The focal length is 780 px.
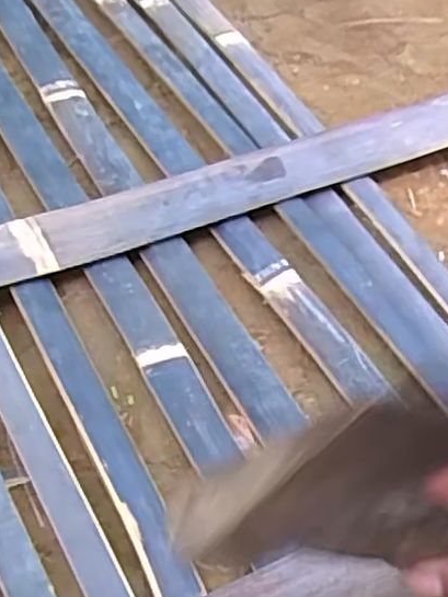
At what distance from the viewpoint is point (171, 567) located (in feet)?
1.351

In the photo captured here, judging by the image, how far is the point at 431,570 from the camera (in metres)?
0.321

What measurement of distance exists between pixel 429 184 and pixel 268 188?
15.3 centimetres

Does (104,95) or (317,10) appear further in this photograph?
(317,10)

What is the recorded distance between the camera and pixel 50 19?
71.0 centimetres

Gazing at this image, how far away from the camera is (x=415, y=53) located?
77.4 cm

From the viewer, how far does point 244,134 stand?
636mm

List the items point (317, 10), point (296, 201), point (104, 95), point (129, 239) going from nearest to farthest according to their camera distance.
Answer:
point (129, 239) → point (296, 201) → point (104, 95) → point (317, 10)

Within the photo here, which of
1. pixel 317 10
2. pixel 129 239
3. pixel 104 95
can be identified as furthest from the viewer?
pixel 317 10

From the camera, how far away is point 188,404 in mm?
476

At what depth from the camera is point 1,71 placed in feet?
2.144

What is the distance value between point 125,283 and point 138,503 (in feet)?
0.527

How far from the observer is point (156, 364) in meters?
0.490

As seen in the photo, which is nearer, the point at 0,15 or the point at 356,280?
the point at 356,280

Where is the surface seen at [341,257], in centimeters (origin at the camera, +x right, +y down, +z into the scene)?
(8.2, -2.7, 57.3)

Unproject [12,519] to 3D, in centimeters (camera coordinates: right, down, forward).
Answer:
(-11.6, 12.1, 40.7)

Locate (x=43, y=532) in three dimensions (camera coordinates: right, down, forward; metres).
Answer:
(-0.103, 0.134, 0.425)

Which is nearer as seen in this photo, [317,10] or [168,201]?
[168,201]

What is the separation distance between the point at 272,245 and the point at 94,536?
25.8 centimetres

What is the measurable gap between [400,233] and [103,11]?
0.341 metres

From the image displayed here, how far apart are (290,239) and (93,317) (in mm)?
166

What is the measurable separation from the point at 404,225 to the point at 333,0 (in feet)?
1.027

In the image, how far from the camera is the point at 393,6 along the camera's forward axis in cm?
81.7
